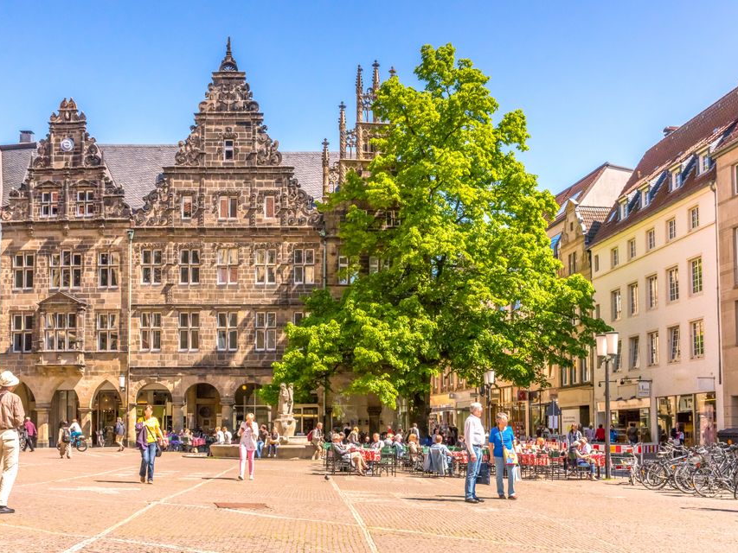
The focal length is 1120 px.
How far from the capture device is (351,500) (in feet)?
69.8

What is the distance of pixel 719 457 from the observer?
25.1 metres

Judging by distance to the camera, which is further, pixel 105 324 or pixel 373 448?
pixel 105 324

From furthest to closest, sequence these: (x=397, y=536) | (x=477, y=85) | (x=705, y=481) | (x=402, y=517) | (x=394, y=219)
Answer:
(x=394, y=219), (x=477, y=85), (x=705, y=481), (x=402, y=517), (x=397, y=536)

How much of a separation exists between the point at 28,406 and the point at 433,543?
48.0 meters

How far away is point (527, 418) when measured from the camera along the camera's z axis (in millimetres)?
67887

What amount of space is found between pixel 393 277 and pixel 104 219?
64.2ft

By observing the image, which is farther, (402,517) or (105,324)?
(105,324)

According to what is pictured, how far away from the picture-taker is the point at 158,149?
6144 cm

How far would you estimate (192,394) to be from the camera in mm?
56820

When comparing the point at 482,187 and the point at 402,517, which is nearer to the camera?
the point at 402,517

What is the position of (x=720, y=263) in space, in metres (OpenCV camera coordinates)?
(13.11, -0.50, 41.81)

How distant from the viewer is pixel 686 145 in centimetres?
5064

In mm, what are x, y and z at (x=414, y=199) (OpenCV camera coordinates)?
(1704, -2879, 41496)

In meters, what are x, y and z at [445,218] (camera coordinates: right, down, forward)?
(2.83, -2.17, 41.48)

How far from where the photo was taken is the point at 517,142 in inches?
1711

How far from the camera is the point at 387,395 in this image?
39.7 metres

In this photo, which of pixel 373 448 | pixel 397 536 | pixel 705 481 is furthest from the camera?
pixel 373 448

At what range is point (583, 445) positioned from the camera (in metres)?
32.0

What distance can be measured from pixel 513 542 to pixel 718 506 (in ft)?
29.6

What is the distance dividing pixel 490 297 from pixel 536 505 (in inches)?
776

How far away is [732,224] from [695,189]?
132 inches

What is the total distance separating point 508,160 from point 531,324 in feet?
21.4
